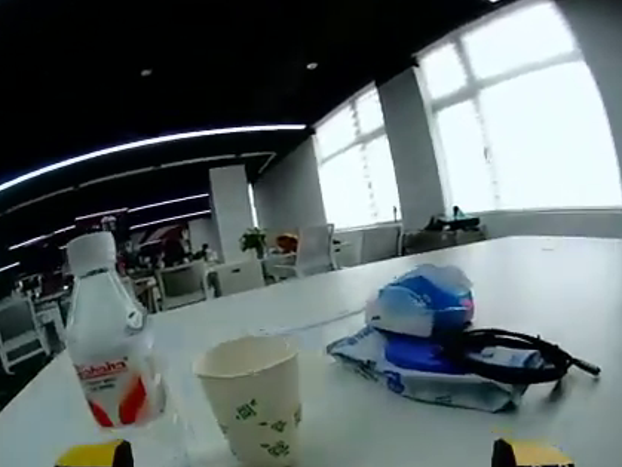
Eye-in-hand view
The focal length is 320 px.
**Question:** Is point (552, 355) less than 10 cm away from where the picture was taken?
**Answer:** No

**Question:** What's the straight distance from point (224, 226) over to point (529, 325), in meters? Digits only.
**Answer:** 5.217

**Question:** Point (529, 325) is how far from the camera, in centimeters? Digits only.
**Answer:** 34.2

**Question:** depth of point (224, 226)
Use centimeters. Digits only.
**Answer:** 524.4

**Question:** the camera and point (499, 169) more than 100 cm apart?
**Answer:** Yes

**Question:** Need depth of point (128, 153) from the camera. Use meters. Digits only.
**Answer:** 3.810

